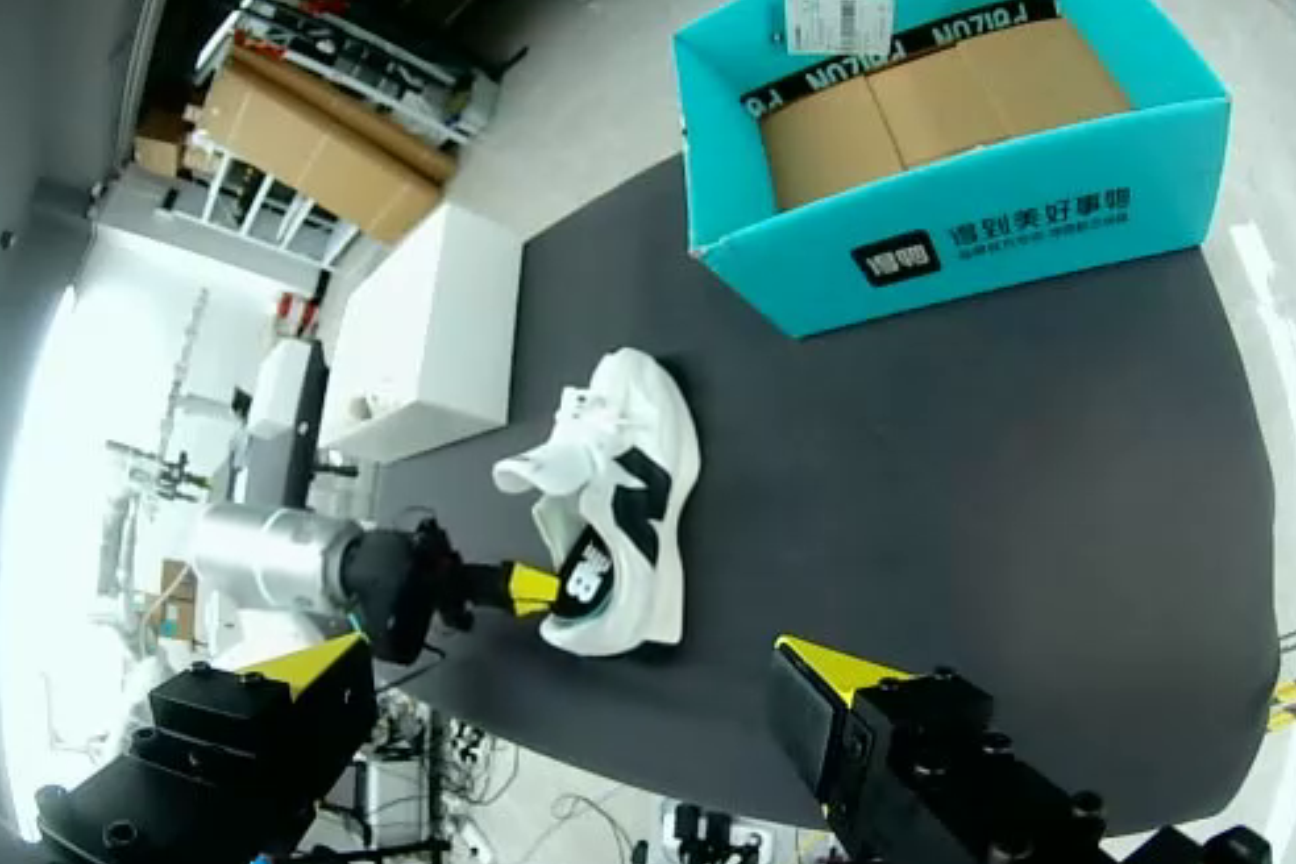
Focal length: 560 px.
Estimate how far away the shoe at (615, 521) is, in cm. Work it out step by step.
Physical span ≈ 23.8 cm
Edges: (574, 388), (652, 640)
Span in the image = √((652 − 574)² + (640 − 388)²) = 264 px
Distance = focal length × physical span / span in the image = 560 × 23.8 / 264 = 50.5 cm
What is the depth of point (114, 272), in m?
3.50
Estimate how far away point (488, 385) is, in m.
0.73
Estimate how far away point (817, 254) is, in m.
0.33
